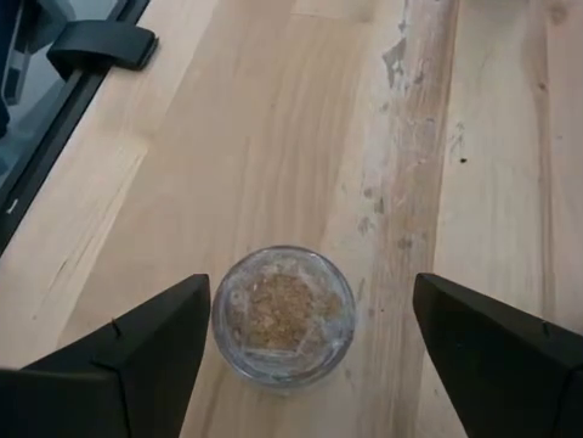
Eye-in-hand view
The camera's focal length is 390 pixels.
Relative to the camera, point 98,33 sits at a depth of 21.7 cm.
Point 41,298 and point 233,382 are 8.9 cm apart.
The camera is separated from point 77,357 by 5.9 cm.
The Euclidean distance from point 543,352 to point 98,33 measures 24.8 cm.
In this image, point 488,267 is behind point 543,352 by roughly 9.9 cm.
